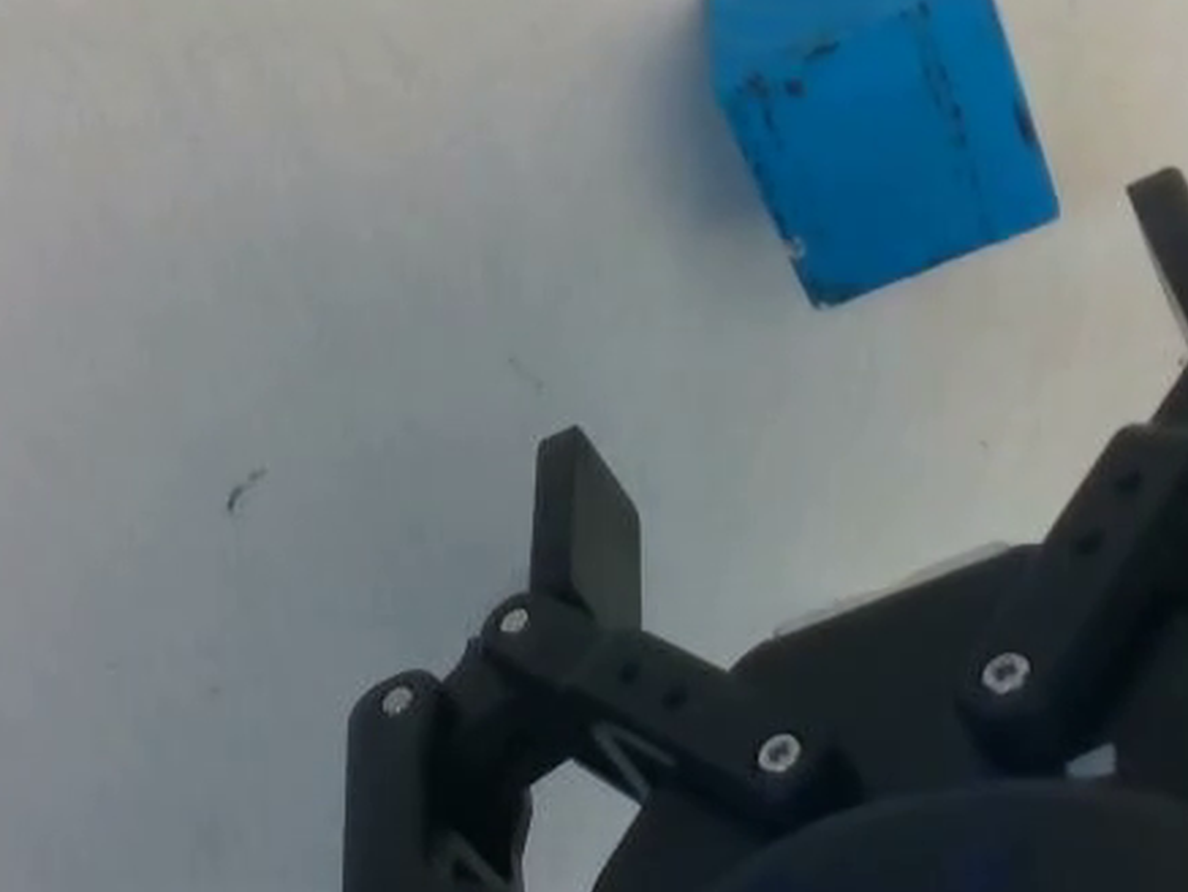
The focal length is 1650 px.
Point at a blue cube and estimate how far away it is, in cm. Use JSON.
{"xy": [884, 91], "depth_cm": 28.6}
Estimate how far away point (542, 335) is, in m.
0.377
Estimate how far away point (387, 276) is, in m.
0.367
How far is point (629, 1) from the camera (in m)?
0.329
